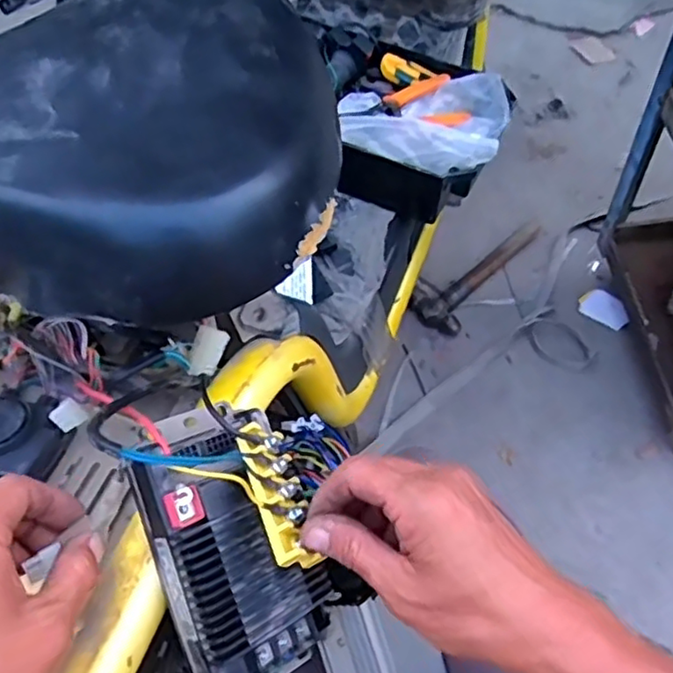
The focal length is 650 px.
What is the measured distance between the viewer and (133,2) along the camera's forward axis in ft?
1.418

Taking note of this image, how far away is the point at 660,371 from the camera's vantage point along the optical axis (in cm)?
91.6

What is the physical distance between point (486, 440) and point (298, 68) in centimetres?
71.9

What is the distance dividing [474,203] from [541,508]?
55.4cm

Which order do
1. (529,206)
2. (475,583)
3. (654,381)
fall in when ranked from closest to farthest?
(475,583) < (654,381) < (529,206)

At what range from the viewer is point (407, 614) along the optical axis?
31.9cm

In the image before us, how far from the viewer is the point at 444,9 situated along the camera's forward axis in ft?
2.820

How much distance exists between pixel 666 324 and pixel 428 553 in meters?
0.817

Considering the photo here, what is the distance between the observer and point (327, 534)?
1.132 feet

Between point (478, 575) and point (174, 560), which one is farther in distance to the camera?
point (174, 560)

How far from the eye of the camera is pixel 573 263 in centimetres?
113.8

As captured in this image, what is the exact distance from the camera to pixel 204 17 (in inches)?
16.38

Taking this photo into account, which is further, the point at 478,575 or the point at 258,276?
the point at 258,276

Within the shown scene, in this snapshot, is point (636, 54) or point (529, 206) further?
point (636, 54)

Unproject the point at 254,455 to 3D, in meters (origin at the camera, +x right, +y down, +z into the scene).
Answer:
(-0.047, 0.069, 0.372)

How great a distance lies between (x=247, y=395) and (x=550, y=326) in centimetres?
74.7

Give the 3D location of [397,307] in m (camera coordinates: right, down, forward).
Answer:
(0.078, -0.036, 0.821)

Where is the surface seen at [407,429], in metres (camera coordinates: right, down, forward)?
(0.113, 0.149, 1.036)

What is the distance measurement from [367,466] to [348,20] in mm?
759

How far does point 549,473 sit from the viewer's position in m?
0.966

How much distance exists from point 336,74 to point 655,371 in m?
0.601

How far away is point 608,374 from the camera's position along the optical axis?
1037mm

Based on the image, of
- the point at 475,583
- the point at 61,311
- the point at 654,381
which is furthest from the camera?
the point at 654,381
